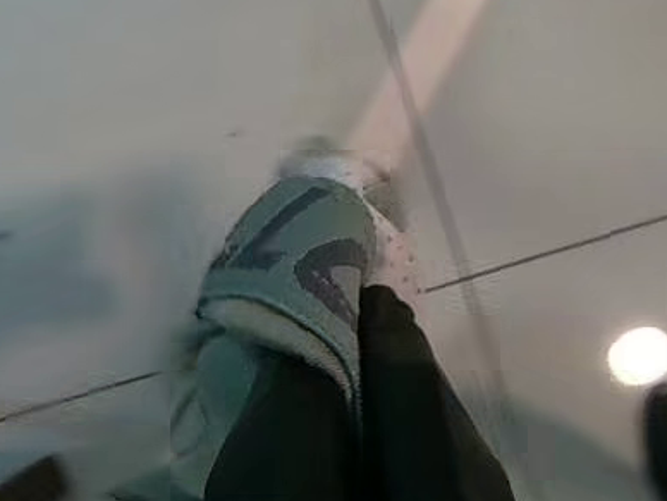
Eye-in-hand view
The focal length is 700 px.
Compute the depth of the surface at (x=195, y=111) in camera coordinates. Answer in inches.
Approx. 26.9 inches.
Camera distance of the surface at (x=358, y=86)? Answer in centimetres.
Approx. 69.4 centimetres.
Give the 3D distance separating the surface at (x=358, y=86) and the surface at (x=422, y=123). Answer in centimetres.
Approx. 7.2 centimetres.
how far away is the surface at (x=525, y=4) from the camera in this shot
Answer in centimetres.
Approx. 71.1 centimetres.
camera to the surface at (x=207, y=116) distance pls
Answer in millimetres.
Approx. 684 millimetres.
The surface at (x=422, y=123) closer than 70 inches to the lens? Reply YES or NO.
YES.
